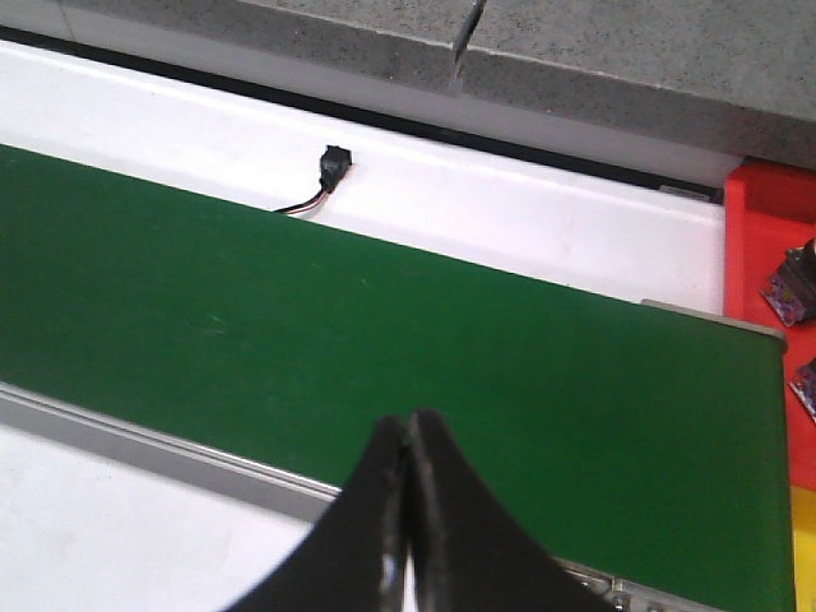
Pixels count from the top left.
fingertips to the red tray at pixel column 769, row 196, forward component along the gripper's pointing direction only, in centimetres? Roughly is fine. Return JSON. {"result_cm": 36}
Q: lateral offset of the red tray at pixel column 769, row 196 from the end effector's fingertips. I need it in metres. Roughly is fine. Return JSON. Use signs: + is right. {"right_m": 0.27}
